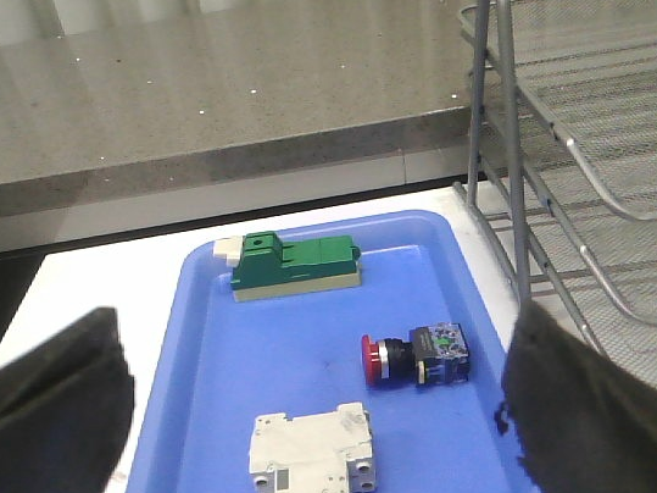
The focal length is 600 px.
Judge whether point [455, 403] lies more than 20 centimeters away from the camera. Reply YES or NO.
YES.
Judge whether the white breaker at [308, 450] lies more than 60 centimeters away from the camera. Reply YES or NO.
NO.
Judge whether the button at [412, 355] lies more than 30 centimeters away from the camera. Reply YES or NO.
YES.
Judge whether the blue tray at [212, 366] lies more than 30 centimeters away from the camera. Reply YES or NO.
YES.
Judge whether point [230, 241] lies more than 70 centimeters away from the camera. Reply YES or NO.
NO.
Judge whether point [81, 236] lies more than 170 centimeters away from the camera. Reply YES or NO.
NO.
